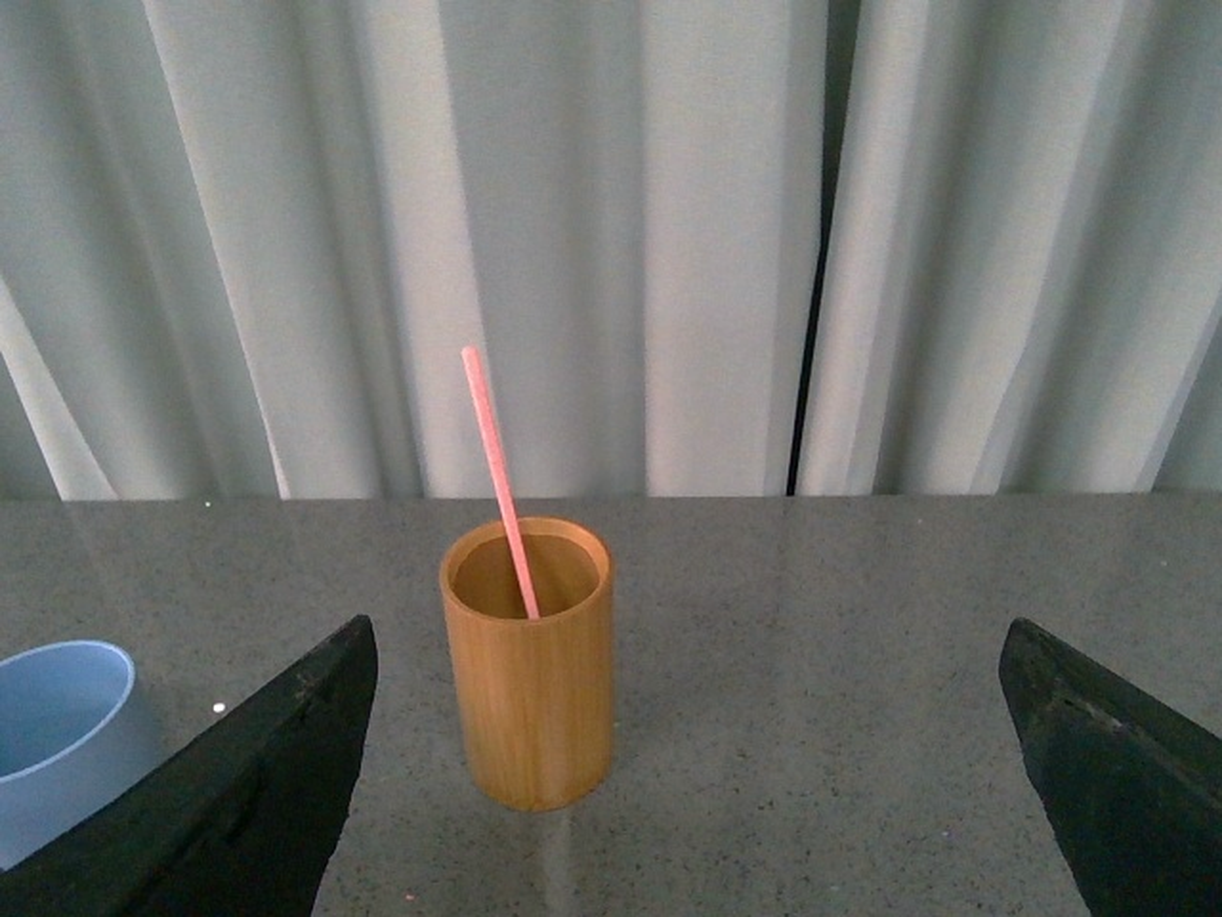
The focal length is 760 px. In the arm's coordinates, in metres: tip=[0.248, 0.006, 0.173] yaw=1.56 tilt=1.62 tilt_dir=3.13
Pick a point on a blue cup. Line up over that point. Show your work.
Blue cup: at (48, 768)
Going straight down, the gripper lands: below the picture
Error right in the picture ~ -0.225 m
Error up in the picture ~ 0.122 m
Picture right, in the arm's axes = (cos(yaw), sin(yaw)) = (cos(1.56), sin(1.56)) = (0.011, 1.000)
Picture up, in the arm's axes = (-sin(yaw), cos(yaw)) = (-1.000, 0.011)
Move = error right * picture right + error up * picture up = -0.225 * (0.011, 1.000) + 0.122 * (-1.000, 0.011) = (-0.124, -0.224) m
Target = tip + move = (0.248, 0.006) + (-0.124, -0.224) = (0.124, -0.218) m
Distance to move = sqrt((-0.124)**2 + (-0.224)**2) = 0.256 m
Lined up before the move (within 0.02 m)? 0.256 >= 0.02, so no
